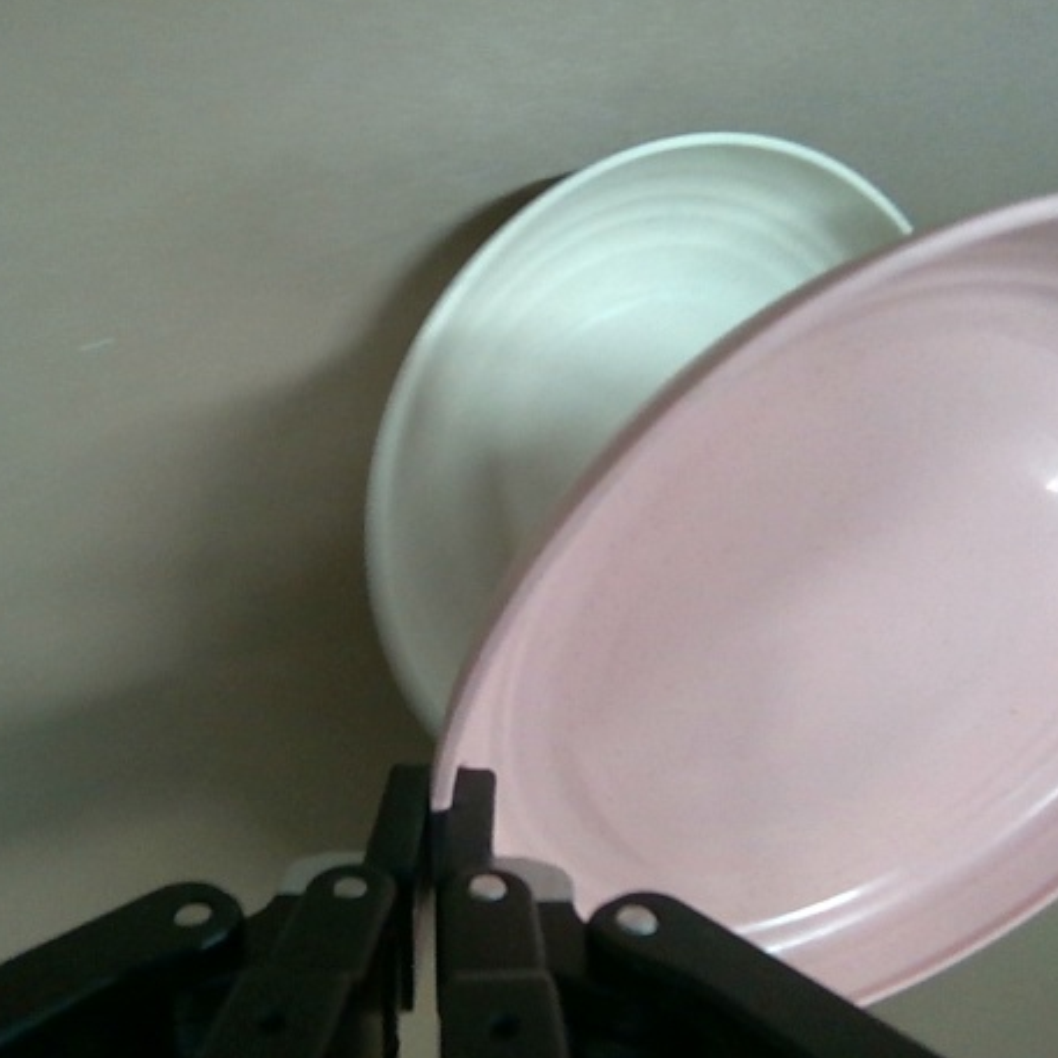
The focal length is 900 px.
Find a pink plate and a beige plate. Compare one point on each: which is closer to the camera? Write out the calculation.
Pink plate: pixel (882, 622), depth ~ 18.0 cm
Beige plate: pixel (560, 388), depth ~ 24.4 cm
Compare the depths: 18.0 < 24.4
Answer: pink plate
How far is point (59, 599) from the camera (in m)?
0.22
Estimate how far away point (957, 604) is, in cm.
18.3
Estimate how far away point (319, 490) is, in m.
0.24
